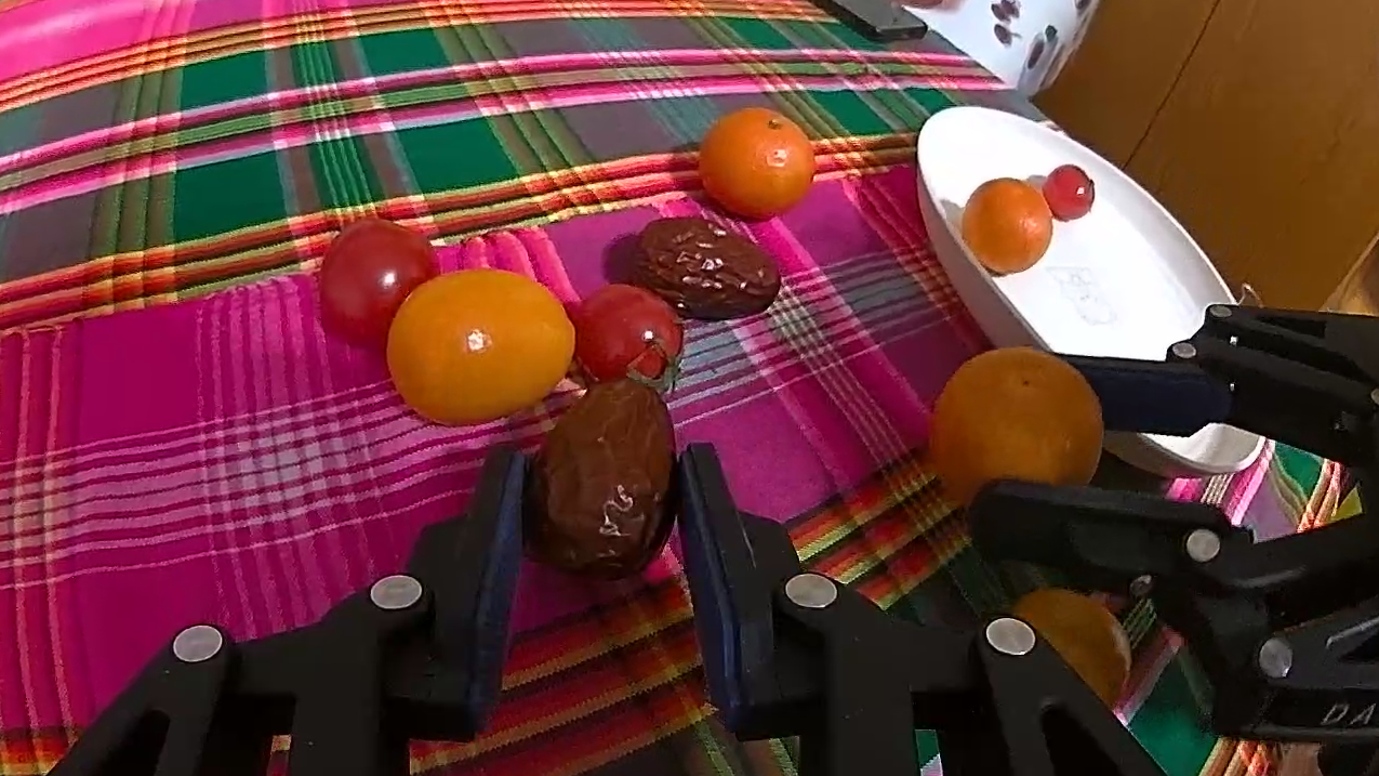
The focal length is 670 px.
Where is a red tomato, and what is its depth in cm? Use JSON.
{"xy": [376, 276], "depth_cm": 14.5}
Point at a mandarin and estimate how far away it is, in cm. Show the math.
Pixel: (755, 162)
Edges: (707, 131), (802, 199)
Span in the image = √((802 - 707)² + (199 - 131)²) = 117 px
True span ≈ 3.7 cm
Depth = focal length × true span / span in the image = 670 × 3.7 / 117 = 21.2 cm
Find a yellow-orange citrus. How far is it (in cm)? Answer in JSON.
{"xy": [479, 346], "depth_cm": 12.8}
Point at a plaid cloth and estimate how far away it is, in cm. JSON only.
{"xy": [169, 162], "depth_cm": 18.6}
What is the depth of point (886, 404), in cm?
17.0
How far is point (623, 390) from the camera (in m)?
0.12
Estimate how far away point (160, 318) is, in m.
0.15
